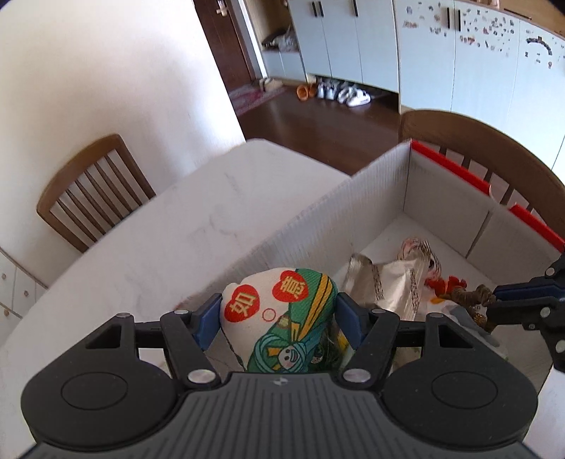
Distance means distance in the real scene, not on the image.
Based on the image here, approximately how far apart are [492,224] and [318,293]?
0.19 metres

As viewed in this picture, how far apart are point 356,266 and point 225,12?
10.041ft

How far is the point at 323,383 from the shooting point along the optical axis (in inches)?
2.17

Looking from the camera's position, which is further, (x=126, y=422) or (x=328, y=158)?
(x=328, y=158)

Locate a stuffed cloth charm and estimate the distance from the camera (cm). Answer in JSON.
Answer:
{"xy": [283, 318], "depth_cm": 12.4}

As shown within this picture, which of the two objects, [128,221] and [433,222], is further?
[128,221]

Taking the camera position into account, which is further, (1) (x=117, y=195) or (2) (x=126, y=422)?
(1) (x=117, y=195)

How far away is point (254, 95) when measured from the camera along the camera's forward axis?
250.0 cm

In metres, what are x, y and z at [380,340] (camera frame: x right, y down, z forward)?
(0.034, 0.035, 0.080)

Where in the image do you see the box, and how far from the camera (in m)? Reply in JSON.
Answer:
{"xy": [318, 226], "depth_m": 0.221}

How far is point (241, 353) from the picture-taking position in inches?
4.90

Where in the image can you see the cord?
[473,295]

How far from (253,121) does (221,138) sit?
105.3 centimetres

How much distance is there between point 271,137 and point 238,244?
1.75 m

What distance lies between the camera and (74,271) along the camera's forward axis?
39.8cm

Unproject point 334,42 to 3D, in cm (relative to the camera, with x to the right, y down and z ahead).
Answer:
(44.1, -155.6, 168.7)

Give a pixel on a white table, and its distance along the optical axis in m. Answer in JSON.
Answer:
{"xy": [148, 254], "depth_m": 0.375}

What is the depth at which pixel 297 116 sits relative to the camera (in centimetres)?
205.6

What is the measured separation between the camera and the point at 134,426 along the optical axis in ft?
0.12

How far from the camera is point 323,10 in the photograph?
4.859 feet

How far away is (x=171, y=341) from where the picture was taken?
0.256ft
